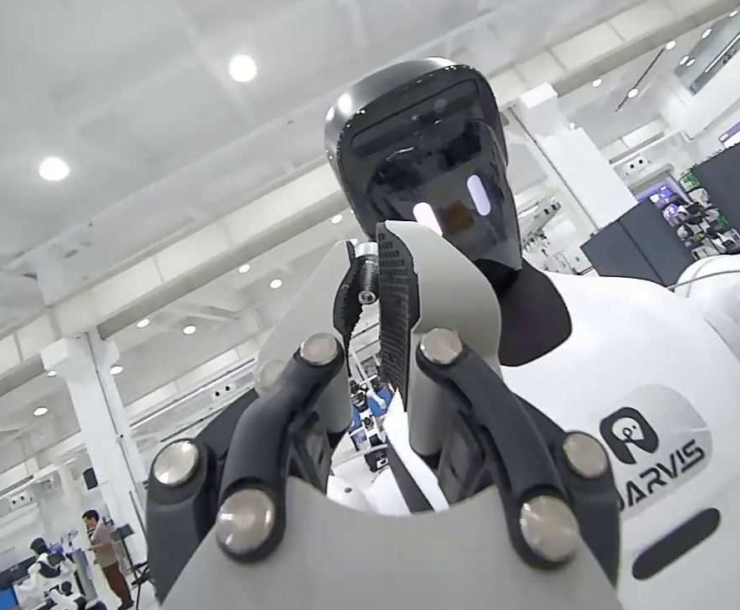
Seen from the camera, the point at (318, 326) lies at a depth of 0.10 m.
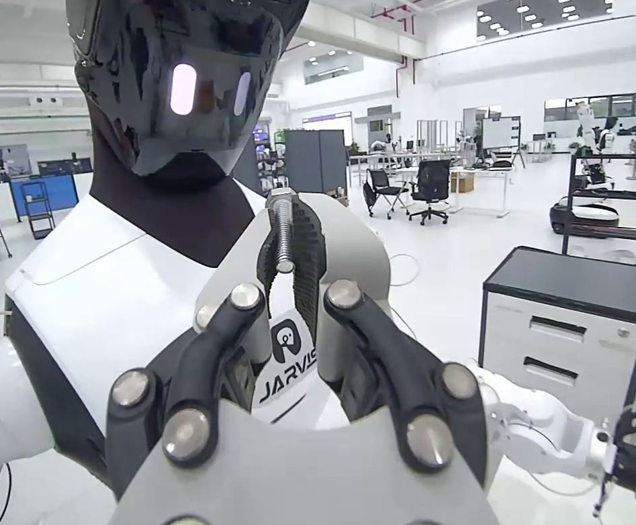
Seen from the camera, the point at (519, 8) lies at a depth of 4.53 m.
